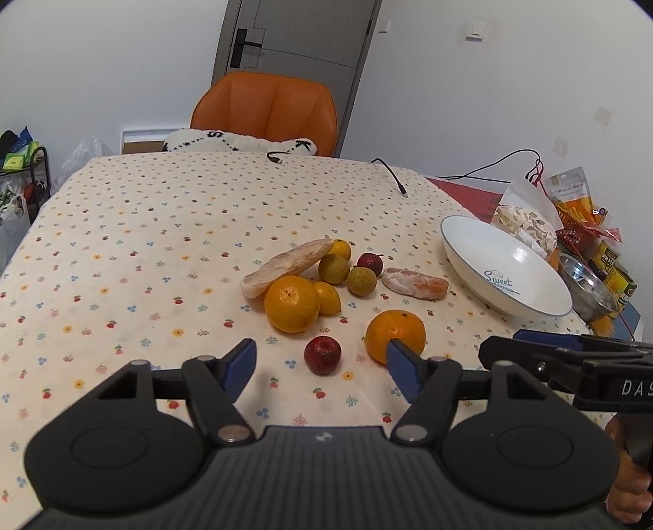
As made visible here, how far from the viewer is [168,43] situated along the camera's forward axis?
108.2cm

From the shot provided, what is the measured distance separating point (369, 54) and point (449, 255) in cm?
177.8

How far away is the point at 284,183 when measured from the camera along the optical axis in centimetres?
44.0

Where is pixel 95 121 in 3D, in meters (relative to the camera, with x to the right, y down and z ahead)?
(-1.239, -0.821, 1.145)

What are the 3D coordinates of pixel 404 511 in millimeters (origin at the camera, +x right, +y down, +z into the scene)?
(13, 40, 38)

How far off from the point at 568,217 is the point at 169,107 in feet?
5.954

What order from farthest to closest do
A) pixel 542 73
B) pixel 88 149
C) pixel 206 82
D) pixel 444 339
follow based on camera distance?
pixel 206 82 > pixel 88 149 > pixel 542 73 > pixel 444 339

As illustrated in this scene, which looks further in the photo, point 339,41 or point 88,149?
point 339,41

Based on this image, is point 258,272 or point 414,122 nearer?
point 258,272

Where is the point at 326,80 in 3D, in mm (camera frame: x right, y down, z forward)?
(17, -1157, 1563)

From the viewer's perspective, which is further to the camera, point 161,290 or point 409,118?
point 409,118

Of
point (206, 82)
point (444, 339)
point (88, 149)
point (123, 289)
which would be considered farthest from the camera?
point (206, 82)

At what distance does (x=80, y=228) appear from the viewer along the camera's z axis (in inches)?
9.58

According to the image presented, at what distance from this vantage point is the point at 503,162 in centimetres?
90.7

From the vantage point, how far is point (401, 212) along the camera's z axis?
0.453 meters

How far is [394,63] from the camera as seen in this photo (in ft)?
4.345

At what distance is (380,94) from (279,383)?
67.37 inches

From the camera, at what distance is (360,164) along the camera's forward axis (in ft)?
2.094

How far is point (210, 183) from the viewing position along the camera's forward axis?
0.388 m

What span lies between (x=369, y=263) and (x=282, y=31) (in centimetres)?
166.6

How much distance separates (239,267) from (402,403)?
173mm

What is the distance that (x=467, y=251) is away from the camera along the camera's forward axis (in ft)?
1.230

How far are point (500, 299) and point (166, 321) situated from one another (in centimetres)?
29.7
